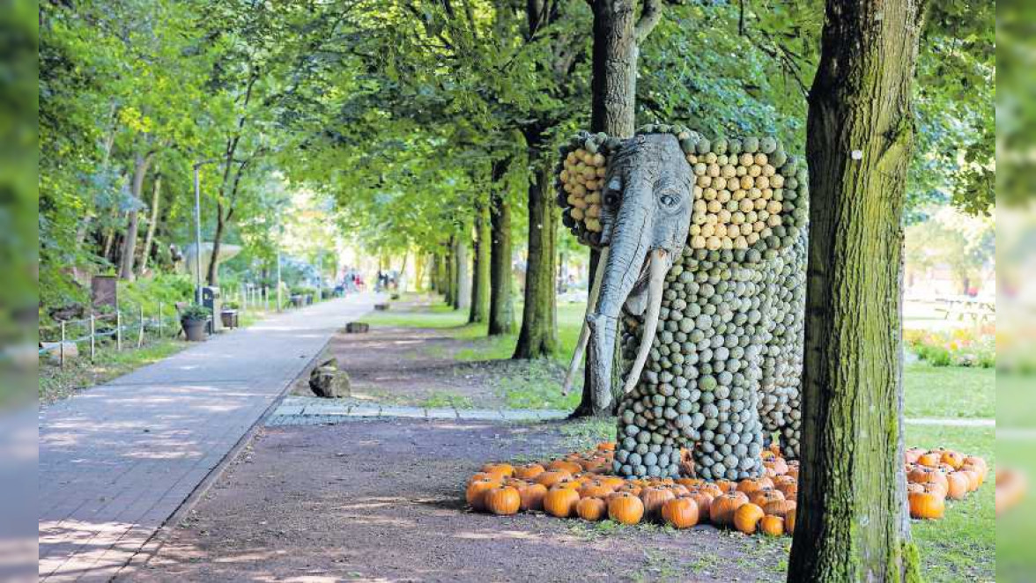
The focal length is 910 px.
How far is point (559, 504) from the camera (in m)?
7.145
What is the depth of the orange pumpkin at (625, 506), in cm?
693.4
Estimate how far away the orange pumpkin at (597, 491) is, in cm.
731.6
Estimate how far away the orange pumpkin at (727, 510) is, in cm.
685.9
